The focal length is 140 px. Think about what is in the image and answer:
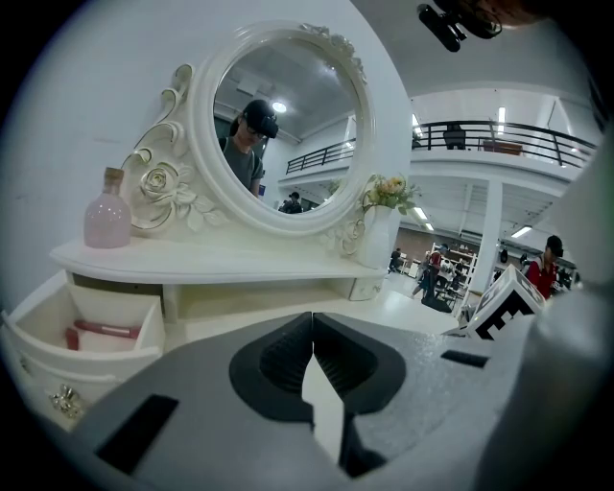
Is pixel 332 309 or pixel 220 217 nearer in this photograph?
pixel 220 217

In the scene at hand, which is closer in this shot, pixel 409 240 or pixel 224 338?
pixel 224 338

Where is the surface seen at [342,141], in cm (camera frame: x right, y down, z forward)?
(85.8, -265.2, 326.7)

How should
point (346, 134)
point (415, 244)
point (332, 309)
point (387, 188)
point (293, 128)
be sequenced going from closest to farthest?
point (332, 309)
point (387, 188)
point (346, 134)
point (293, 128)
point (415, 244)

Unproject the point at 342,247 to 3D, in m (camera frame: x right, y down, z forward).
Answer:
(0.111, 0.016, 0.466)

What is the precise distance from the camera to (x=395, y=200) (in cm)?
40.4

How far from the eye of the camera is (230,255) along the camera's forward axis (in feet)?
0.770

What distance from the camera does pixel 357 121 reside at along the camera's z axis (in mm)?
424

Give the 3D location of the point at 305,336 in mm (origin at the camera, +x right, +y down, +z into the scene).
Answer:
(-2, 65, 91)

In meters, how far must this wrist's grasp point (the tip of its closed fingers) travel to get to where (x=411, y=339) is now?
0.069

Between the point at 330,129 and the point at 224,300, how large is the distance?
4727 mm

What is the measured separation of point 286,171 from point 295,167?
0.320 m

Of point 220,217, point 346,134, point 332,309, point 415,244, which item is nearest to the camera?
point 220,217

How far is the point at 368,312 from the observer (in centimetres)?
34.0

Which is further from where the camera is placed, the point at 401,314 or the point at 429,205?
the point at 429,205

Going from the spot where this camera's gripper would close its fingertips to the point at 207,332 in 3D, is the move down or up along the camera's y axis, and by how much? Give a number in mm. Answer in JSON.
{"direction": "down", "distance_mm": 71}

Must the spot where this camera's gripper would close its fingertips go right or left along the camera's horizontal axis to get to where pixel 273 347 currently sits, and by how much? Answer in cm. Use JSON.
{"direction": "left", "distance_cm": 2.6}

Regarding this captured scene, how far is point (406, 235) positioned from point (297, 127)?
5.212 metres

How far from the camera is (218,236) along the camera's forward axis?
0.249m

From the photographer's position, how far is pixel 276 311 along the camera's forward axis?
26.1 centimetres

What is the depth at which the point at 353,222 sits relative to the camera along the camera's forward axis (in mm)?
466

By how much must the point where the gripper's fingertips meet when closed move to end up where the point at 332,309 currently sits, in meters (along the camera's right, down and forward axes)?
(0.047, 0.103, 0.210)

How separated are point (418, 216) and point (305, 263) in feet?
16.914

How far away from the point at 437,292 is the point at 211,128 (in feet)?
11.569

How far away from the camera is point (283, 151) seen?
13.828 feet

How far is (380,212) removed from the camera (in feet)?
1.419
